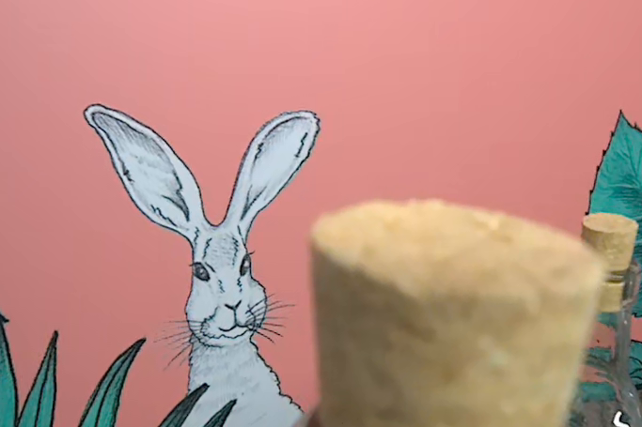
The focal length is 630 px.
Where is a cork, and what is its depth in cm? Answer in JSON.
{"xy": [481, 301], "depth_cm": 5.4}
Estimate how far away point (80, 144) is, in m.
0.445
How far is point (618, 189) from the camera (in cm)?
62.5
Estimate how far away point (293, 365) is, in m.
0.558
